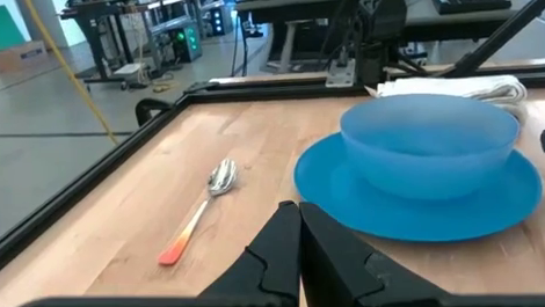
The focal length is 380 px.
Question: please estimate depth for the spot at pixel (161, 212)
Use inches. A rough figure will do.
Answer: 17

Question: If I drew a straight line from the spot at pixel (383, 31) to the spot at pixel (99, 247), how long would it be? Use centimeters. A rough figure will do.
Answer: 53

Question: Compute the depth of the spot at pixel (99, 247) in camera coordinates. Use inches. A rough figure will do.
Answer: 15

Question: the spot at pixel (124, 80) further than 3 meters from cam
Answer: yes

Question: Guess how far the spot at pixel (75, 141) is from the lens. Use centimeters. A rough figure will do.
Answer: 293

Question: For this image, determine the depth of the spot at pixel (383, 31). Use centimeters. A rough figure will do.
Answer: 63

